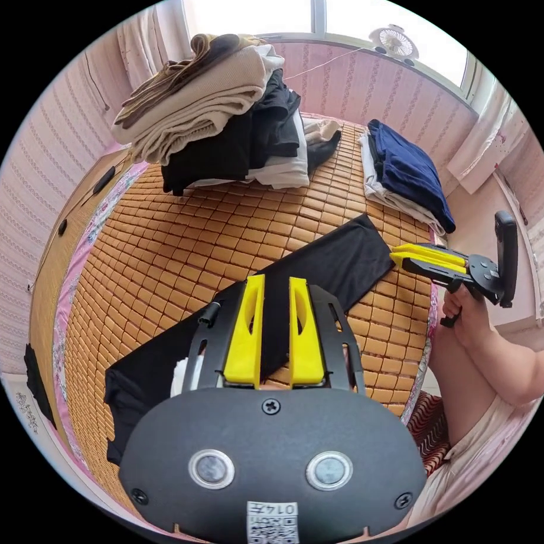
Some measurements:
[INFO] viewer distance to the point at (157,357): 24.3cm.
[INFO] the point at (156,309) distance from viewpoint: 28.9cm.
[INFO] woven bamboo mat in view: Y.
